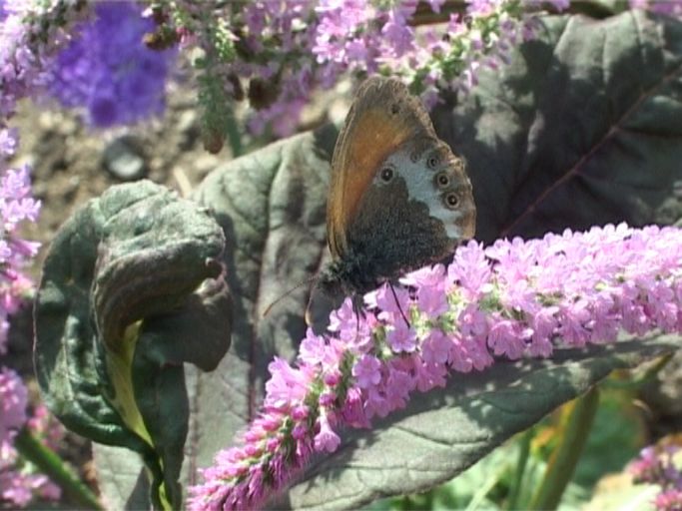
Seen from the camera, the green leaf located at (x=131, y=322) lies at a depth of 19.9 centimetres.
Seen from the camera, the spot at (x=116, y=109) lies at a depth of 25.2 centimetres.
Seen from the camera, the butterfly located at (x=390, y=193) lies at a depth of 19.5 centimetres.
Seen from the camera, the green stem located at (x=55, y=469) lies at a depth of 25.0 centimetres.
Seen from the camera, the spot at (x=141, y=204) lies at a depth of 19.5 centimetres.
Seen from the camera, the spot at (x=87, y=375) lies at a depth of 20.7 centimetres.
